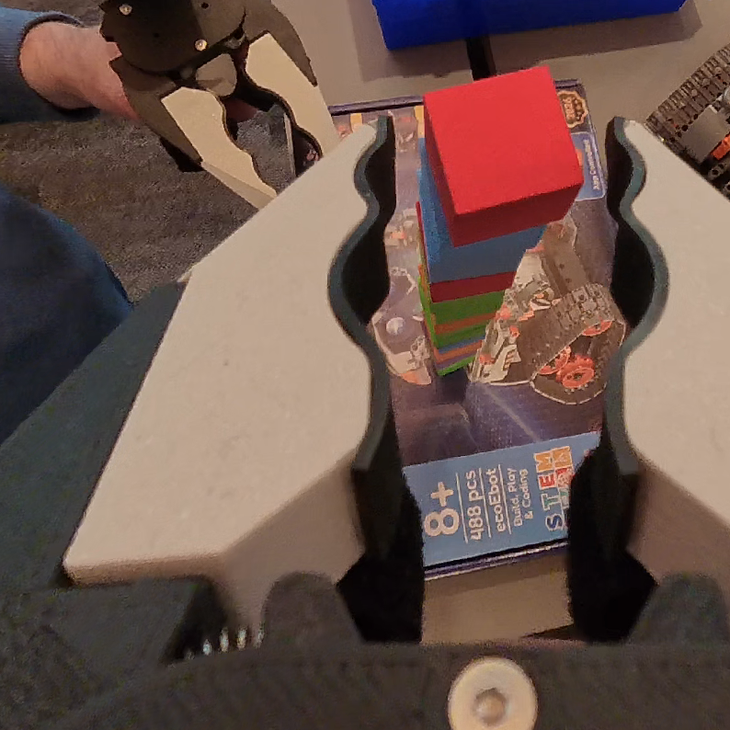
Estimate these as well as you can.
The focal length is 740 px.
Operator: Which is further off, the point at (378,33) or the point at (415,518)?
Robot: point at (378,33)
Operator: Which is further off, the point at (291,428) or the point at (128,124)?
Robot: point at (128,124)
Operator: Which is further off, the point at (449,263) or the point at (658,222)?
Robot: point at (449,263)
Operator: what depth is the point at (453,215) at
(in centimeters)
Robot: 13.7
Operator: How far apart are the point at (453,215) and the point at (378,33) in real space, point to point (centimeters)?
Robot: 52.7
